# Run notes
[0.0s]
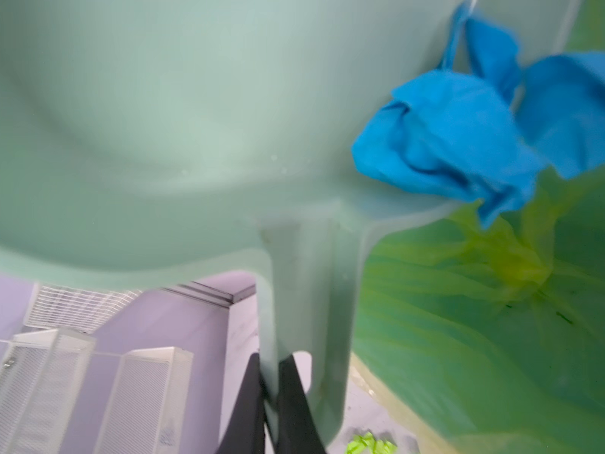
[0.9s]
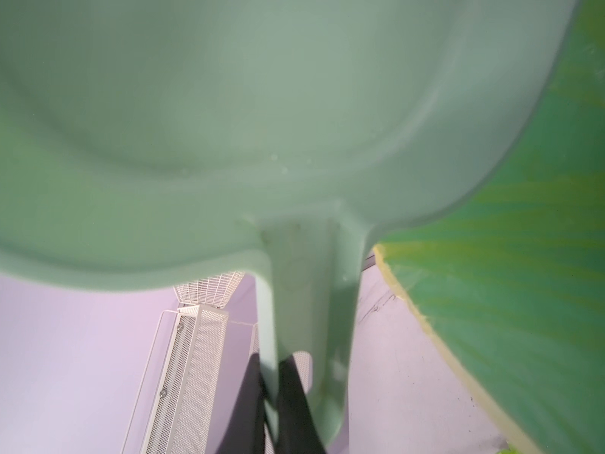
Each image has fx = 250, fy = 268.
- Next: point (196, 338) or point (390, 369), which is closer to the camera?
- Point (196, 338) is the nearer one.
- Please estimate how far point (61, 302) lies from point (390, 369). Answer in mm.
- About 649 millimetres, straight-line.
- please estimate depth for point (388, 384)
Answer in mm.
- About 485 millimetres from the camera.
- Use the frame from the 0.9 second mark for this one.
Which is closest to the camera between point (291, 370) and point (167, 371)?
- Point (291, 370) is closest.
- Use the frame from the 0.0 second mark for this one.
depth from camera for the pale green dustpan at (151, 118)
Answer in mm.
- Looks like 55 millimetres.
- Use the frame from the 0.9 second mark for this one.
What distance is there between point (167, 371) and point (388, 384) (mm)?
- The distance is about 417 millimetres.
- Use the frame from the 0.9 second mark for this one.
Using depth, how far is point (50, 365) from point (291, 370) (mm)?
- Looks like 605 millimetres.
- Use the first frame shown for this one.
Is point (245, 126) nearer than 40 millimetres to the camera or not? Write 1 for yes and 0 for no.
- 0
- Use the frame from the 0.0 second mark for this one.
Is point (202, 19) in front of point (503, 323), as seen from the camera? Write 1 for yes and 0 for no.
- 1
